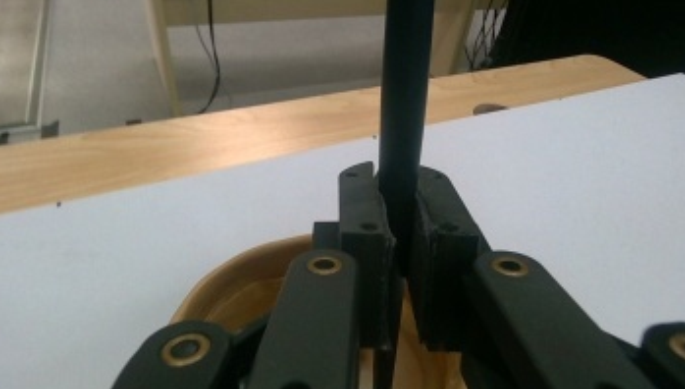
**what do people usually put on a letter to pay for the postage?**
a stamp

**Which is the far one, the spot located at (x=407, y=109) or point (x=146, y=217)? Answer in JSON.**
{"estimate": "point (x=146, y=217)"}

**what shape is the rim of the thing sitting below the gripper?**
it has a rounded, curved rim.

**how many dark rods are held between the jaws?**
just one

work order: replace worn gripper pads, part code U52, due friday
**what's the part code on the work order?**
U52

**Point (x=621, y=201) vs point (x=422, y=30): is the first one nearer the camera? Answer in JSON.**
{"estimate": false}

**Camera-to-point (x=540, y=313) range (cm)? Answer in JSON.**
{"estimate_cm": 6.3}

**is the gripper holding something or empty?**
holding

